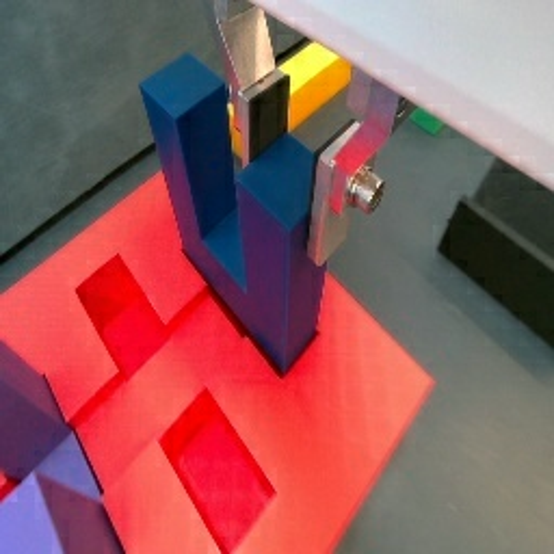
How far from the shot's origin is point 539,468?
225 mm

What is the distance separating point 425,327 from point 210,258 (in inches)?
7.02

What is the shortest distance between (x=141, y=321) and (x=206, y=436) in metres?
0.087

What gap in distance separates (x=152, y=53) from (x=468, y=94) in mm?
375

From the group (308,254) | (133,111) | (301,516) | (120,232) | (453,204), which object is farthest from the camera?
(133,111)

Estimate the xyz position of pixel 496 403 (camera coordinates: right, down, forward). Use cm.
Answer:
(16.5, 6.8, 24.5)

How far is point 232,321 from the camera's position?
0.743ft

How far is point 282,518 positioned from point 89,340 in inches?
5.61

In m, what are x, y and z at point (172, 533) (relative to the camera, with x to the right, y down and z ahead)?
(-0.049, 0.095, 0.167)

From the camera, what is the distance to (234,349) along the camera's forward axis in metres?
0.210

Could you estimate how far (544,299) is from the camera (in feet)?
0.821

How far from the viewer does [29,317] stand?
8.73 inches

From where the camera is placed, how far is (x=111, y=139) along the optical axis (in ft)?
1.136

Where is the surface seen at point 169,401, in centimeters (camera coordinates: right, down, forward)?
(-6.1, 5.6, 20.6)

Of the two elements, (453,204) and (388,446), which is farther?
(453,204)

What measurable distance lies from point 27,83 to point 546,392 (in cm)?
47.4

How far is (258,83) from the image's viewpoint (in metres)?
0.130

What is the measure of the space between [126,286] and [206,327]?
8.0 cm

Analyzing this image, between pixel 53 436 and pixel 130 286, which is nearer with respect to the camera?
pixel 53 436

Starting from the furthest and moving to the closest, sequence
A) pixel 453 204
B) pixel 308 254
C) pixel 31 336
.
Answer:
pixel 453 204 > pixel 31 336 > pixel 308 254

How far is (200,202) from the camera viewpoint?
0.189 metres

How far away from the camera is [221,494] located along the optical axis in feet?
0.703

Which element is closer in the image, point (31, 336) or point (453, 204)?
point (31, 336)
